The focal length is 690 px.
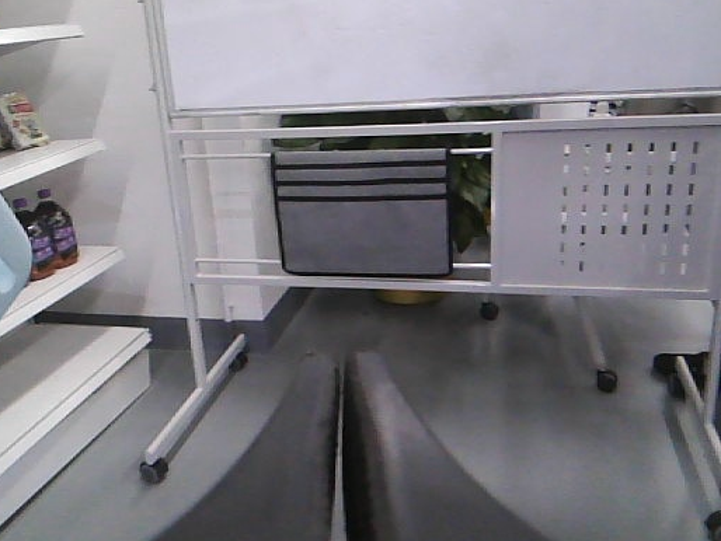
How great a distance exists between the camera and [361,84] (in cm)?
141.5

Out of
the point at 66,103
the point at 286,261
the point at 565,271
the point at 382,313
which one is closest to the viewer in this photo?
the point at 565,271

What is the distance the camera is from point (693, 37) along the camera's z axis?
1.263 metres

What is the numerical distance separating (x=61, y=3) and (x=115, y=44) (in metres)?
0.184

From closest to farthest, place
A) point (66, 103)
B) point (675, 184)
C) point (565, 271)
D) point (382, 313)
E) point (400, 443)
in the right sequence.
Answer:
point (400, 443)
point (675, 184)
point (565, 271)
point (66, 103)
point (382, 313)

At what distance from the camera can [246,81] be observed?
1457mm

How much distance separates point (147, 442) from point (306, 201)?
0.730m

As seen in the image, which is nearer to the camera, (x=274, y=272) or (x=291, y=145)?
(x=291, y=145)

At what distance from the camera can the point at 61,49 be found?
6.247 ft

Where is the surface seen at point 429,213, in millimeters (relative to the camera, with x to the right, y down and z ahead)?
(147, -120, 1467)

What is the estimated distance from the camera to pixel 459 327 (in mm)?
2208

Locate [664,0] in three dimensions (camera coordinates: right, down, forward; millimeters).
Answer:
(545, -487, 1247)

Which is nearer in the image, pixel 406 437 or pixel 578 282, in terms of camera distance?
pixel 406 437

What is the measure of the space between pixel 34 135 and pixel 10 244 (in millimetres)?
1695

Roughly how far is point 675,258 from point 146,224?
1417 mm

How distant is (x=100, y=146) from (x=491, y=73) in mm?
1026

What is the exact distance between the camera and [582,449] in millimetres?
1619

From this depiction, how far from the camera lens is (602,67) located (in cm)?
131.4

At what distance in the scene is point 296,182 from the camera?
1.502 m

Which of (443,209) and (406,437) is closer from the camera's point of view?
(406,437)

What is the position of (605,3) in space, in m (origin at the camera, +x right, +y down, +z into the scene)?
(0.448, -0.490, 1.267)

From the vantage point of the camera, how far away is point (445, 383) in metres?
1.906

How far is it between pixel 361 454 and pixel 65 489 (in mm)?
1684
